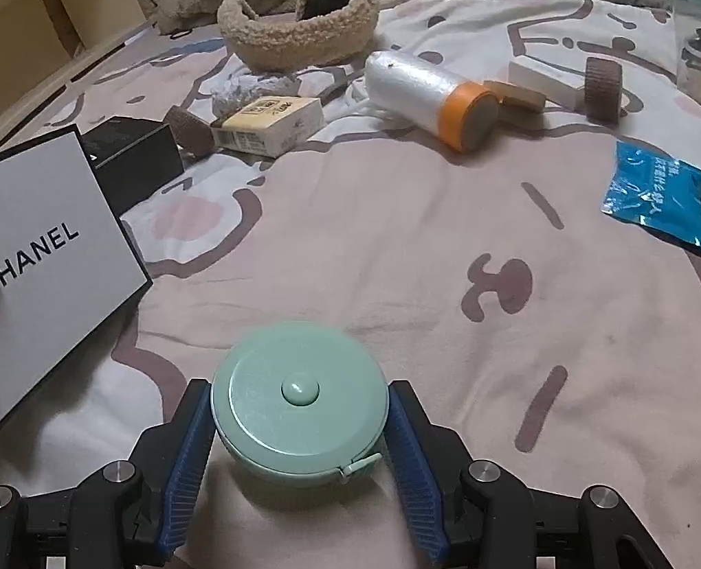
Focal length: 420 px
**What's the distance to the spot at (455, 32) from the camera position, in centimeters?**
35.0 centimeters.

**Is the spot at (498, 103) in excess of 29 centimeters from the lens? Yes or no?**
no

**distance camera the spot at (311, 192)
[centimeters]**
Around 23.5 centimeters.

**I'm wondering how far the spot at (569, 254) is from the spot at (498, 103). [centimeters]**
It comes to 11.2 centimeters.

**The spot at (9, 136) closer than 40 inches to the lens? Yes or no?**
yes

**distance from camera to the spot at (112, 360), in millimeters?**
It's about 171 millimeters away.

